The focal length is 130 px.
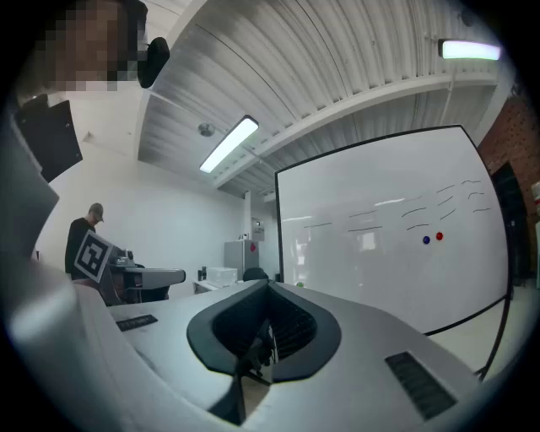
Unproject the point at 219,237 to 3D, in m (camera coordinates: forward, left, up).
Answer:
(2.797, 1.170, -0.519)

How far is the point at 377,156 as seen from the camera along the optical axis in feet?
1.565

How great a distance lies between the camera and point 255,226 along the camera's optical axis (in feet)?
11.289

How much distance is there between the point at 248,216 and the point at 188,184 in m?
1.684

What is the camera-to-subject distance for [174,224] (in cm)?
209.5

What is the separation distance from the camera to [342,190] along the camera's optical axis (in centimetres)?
54.3

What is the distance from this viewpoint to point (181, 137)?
167.4cm

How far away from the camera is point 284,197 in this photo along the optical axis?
0.710 meters

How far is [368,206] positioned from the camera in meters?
0.468

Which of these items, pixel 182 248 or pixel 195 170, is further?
pixel 195 170

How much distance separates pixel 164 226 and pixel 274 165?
2523 mm

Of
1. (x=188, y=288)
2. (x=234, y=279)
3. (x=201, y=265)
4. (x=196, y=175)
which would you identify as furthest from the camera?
(x=196, y=175)

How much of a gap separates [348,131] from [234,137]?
1.922m

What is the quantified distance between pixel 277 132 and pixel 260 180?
1503mm

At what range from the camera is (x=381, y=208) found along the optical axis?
43.5cm

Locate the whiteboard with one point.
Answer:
[396,245]

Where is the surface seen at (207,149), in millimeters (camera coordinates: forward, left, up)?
(2051, 1146, 1196)

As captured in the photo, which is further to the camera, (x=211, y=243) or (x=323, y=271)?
(x=211, y=243)
